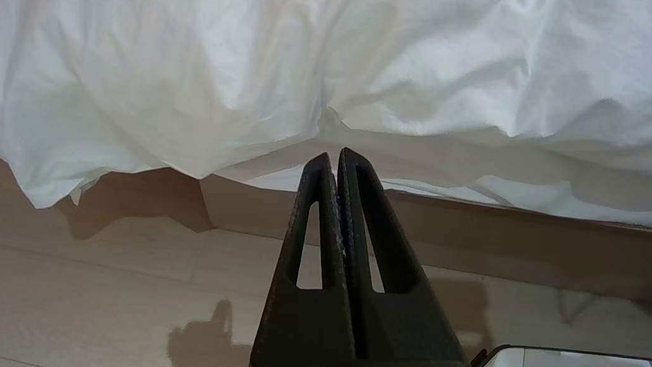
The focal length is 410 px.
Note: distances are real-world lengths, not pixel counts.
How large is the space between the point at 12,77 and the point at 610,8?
584mm

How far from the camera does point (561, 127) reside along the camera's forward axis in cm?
38.7

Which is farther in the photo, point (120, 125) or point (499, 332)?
point (499, 332)

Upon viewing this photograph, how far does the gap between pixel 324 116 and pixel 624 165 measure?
294 mm

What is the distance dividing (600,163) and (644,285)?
0.507 m

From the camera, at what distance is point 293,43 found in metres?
0.372

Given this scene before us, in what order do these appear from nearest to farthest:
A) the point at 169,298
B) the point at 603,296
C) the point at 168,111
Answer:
the point at 168,111 → the point at 169,298 → the point at 603,296

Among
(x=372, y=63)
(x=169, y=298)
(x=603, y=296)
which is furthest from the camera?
(x=603, y=296)

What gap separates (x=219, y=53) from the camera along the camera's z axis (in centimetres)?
37.6

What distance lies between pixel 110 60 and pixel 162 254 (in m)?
0.506

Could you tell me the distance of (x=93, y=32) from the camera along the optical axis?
38.4cm

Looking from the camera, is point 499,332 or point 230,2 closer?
point 230,2

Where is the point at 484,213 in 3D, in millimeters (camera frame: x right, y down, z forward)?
(252, 49, 671)

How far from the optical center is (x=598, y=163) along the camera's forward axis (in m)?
0.417

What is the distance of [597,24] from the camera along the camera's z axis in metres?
0.357

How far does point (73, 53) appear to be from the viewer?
39.3 centimetres

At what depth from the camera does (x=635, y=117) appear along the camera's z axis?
37.0cm

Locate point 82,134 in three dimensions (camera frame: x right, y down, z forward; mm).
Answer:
(-299, -61, 482)

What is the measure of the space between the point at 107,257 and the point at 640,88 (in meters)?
0.854

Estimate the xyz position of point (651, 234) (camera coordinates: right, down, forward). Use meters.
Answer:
(0.492, 0.078, 0.646)

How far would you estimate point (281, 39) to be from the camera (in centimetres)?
37.4

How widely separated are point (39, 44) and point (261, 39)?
236 mm
